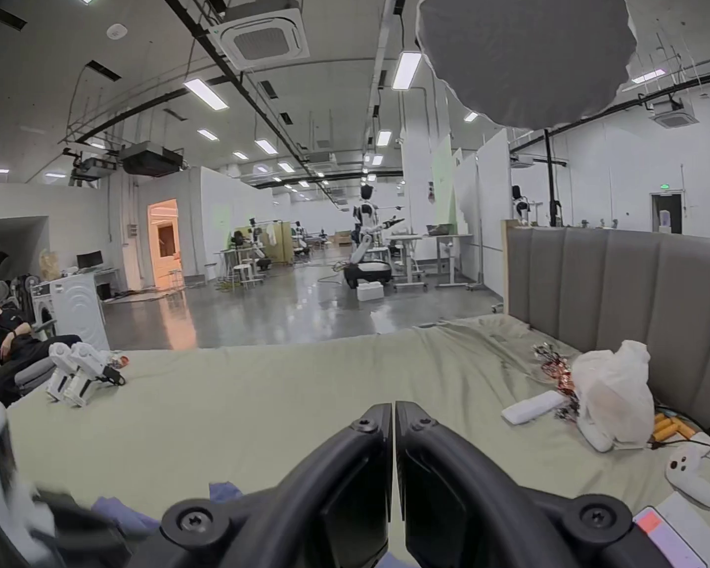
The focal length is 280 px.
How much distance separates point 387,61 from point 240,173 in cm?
480.7

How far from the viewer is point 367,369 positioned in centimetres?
75.8

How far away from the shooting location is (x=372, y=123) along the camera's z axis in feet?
21.708

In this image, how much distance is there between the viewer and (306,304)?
3.638 meters

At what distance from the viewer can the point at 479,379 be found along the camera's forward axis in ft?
1.964

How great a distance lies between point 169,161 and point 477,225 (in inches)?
276.33

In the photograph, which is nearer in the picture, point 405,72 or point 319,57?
point 405,72

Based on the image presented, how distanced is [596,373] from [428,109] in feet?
21.132

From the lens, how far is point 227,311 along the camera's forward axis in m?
3.769

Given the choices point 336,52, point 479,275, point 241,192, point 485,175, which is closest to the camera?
point 485,175

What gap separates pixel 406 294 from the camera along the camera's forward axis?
351.8 centimetres

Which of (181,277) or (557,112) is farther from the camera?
(181,277)

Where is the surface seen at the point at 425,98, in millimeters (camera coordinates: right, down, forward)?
(1417, -4136, 5222)

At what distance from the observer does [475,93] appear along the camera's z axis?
86.2 centimetres

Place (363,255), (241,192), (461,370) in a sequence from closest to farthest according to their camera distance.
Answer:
(461,370) → (363,255) → (241,192)

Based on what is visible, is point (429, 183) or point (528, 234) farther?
point (429, 183)

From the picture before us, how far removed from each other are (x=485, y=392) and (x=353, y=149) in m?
8.003

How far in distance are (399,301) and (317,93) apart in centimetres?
592.1

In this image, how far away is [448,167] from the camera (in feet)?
11.343

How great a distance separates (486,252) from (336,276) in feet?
9.516

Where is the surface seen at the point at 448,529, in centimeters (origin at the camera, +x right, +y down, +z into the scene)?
(2.4, 7.2, 5.8)

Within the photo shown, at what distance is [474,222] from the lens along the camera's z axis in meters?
3.324

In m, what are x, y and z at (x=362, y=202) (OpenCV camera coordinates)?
(0.092, -1.172, 3.964)
